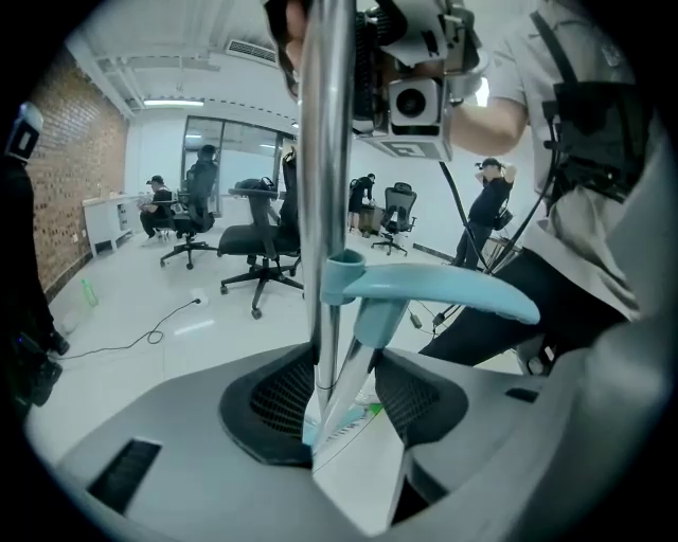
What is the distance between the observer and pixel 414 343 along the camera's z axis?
907 mm

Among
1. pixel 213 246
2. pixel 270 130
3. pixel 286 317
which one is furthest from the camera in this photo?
pixel 270 130

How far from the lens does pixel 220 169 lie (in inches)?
119.58

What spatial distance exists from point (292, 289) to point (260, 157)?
172.23 inches

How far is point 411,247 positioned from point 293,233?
3212mm

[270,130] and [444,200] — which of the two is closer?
[444,200]

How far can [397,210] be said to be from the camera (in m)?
2.416

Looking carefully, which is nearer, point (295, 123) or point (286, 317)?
point (286, 317)

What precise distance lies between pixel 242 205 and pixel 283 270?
9.177 feet

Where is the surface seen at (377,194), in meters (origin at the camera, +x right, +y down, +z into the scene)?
(0.933, -1.899, 3.792)

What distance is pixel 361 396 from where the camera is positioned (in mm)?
562

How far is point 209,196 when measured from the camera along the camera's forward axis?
4.056 feet

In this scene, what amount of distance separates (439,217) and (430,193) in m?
0.576

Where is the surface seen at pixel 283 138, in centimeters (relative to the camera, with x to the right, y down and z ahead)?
(-163.7, -372.5, 364.6)

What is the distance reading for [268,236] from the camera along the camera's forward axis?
768 mm

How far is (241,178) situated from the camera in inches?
136.19

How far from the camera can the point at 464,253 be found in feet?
5.155

